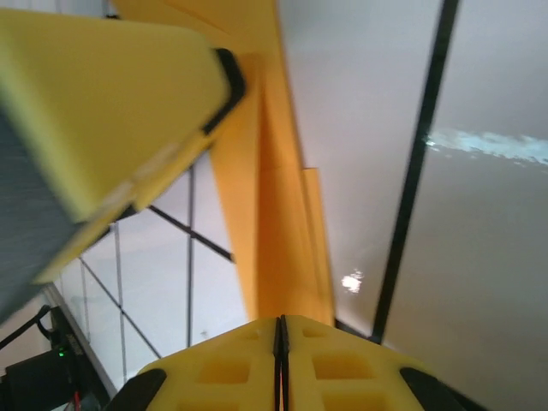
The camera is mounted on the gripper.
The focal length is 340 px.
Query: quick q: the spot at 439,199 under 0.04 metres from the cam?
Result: no
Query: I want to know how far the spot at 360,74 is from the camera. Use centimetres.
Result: That's 8.6 centimetres.
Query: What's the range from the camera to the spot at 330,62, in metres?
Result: Approximately 0.092 metres.
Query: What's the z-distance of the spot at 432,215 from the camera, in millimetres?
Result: Roughly 79 millimetres.
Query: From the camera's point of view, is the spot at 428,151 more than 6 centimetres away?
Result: yes
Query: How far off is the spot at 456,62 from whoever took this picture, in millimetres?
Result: It's about 70 millimetres away.
